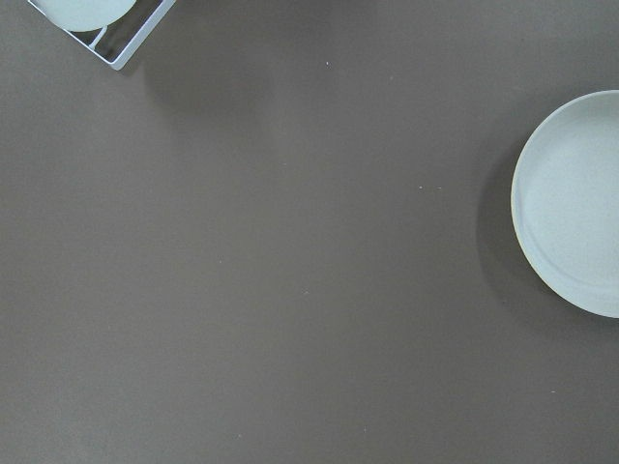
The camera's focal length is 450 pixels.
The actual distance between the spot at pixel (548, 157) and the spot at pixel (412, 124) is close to 127 mm.
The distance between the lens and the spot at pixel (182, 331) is 400 mm.
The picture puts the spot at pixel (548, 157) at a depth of 408 mm.
